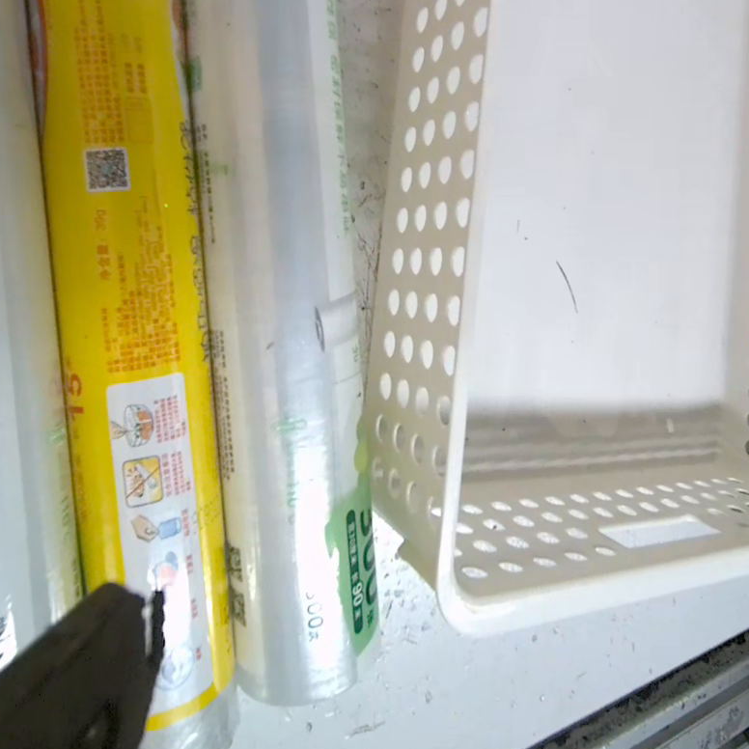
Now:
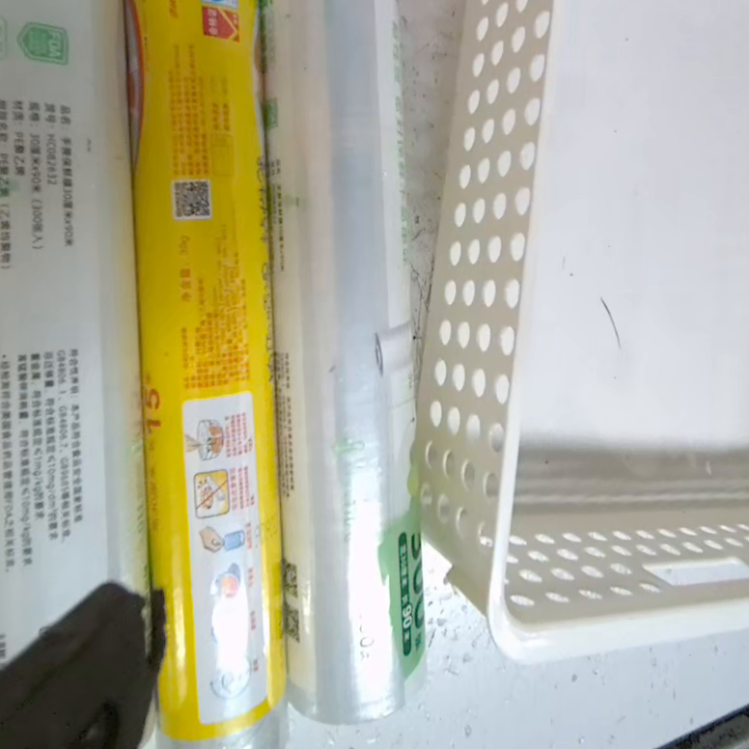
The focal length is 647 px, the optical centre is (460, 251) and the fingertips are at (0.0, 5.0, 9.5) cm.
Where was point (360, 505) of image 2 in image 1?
[305, 485]
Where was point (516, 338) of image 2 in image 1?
[462, 307]
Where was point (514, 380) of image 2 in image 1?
[460, 351]
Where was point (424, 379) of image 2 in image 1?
[373, 351]
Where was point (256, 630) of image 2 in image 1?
[198, 618]
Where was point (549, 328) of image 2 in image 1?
[498, 295]
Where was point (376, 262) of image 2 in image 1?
[314, 232]
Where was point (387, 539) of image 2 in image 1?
[334, 517]
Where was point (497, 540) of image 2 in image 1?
[446, 515]
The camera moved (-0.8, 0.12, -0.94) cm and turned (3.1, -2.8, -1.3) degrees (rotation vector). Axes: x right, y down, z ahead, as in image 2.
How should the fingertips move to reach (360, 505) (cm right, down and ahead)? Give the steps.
In image 1: (305, 485)
Lens distortion: small
Without the rotation = (305, 485) rotated by (-3.1, 2.8, 1.3) degrees = (329, 519)
Disparity in x = 329 - 360 = -31 px
Pixels from centre = 329 - 460 = -131 px
Depth = (focal length × move right - pixels from centre × move ahead) / disparity = (647 × (-0.8) - (-131) × (-0.94)) / (-31) = (-517.6 - 123.14) / (-31) = -640.74 / (-31) = 20.7 cm
Right of the camera ≈ -3.2 cm
Down from the camera ≈ 7.6 cm
From the fingertips = (right, down, depth) - fingertips = (-3.2, 7.6, 20.7) - (0.0, 5.0, 9.5) = (-3.2, 2.6, 11.2) cm
Between the fingers? no
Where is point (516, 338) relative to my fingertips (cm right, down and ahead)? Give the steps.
In image 1: (462, 307)
Lens distortion: small
Without the rotation = (462, 307) rotated by (-3.1, 2.8, 1.3) degrees = (492, 343)
Disparity in x = 492 - 516 = -24 px
Pixels from centre = 492 - 460 = 32 px
Depth = (focal length × move right - pixels from centre × move ahead) / disparity = (647 × (-0.8) - 32 × (-0.94)) / (-24) = (-517.6 - (-30.08)) / (-24) = -487.52 / (-24) = 20.3 cm
Right of the camera ≈ 1.8 cm
Down from the camera ≈ 2.5 cm
From the fingertips = (right, down, depth) - fingertips = (1.8, 2.5, 20.3) - (0.0, 5.0, 9.5) = (1.8, -2.5, 10.8) cm
Between the fingers? no
